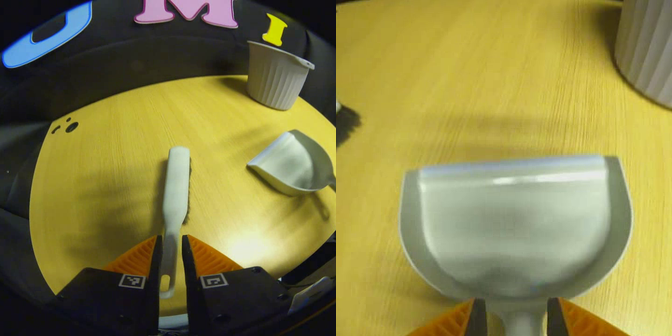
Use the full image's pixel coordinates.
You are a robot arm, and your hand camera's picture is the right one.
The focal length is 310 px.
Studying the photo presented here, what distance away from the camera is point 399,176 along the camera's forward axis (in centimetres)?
31.0

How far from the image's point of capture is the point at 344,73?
418 millimetres

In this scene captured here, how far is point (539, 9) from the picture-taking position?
47.7cm

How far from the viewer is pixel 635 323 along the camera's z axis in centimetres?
21.6

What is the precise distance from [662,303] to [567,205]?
14.4 centimetres

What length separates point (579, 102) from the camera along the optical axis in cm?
35.2

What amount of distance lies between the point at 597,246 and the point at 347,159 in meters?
0.299

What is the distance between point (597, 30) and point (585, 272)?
0.424m

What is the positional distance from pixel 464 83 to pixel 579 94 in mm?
151

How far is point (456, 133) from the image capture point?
336 mm

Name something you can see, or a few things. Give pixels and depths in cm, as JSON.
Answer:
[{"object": "grey dustpan", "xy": [516, 227], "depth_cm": 26.6}]

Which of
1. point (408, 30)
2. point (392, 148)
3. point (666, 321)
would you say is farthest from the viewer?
point (408, 30)

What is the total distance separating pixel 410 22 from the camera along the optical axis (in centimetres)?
47.7

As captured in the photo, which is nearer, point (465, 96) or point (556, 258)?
point (556, 258)

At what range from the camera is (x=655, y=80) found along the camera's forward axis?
309mm

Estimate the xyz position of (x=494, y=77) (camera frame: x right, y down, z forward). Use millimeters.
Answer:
(-14, -138, 383)

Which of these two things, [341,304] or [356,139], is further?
[356,139]

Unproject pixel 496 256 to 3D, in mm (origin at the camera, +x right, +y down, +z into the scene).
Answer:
(-8, 89, 255)
